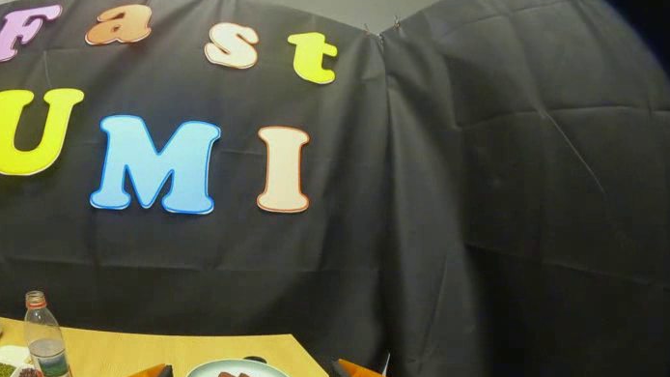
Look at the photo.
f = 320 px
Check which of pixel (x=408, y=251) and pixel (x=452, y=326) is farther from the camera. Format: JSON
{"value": "pixel (x=408, y=251)"}
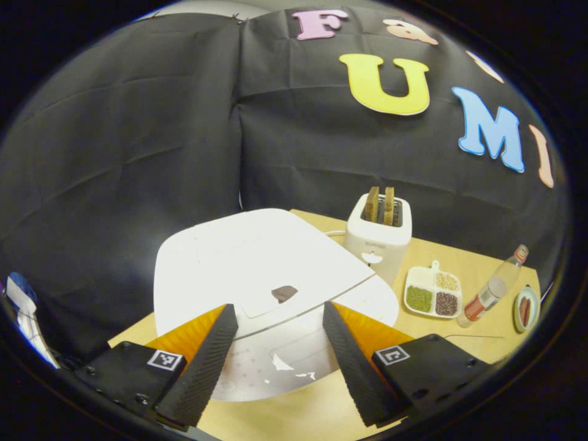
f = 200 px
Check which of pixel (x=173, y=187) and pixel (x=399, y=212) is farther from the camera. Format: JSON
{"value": "pixel (x=173, y=187)"}
